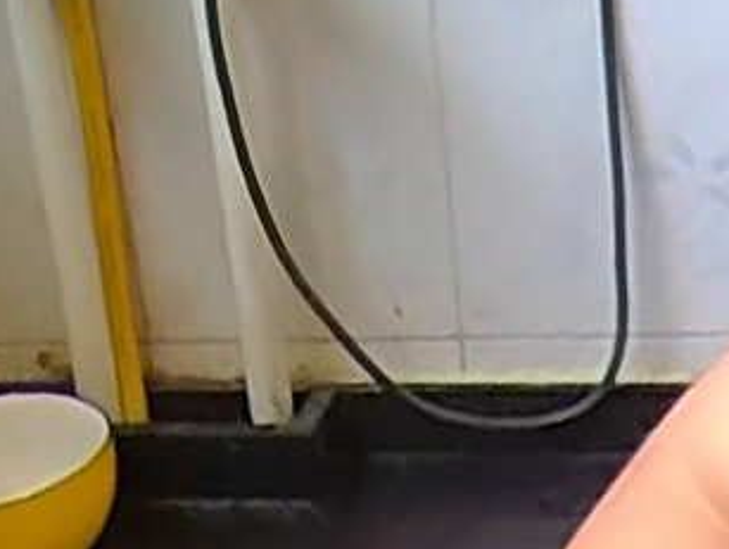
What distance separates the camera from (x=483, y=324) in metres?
0.880

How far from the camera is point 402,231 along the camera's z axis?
854 mm

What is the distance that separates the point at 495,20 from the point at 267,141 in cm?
13.9

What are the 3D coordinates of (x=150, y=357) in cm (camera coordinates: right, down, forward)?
(-13.2, 5.1, 91.9)

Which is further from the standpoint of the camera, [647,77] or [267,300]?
[267,300]

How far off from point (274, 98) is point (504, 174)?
0.454ft

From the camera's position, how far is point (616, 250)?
0.826 m

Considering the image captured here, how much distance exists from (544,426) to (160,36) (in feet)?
1.023

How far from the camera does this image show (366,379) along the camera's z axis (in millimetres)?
903

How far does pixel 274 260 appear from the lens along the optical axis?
2.784 ft

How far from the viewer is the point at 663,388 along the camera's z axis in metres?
0.859

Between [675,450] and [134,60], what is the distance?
52.1 cm

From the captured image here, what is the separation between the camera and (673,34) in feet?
2.534

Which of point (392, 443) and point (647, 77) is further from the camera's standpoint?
point (392, 443)

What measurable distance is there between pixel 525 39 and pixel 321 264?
17.8 centimetres

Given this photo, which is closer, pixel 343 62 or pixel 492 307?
pixel 343 62

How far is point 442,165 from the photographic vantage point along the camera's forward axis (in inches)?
32.90

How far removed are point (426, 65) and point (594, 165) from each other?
116 millimetres

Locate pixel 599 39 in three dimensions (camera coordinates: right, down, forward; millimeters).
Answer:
(129, -129, 808)

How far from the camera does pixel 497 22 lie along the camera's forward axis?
78.8cm

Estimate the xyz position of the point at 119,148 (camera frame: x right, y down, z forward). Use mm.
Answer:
(-142, -73, 856)
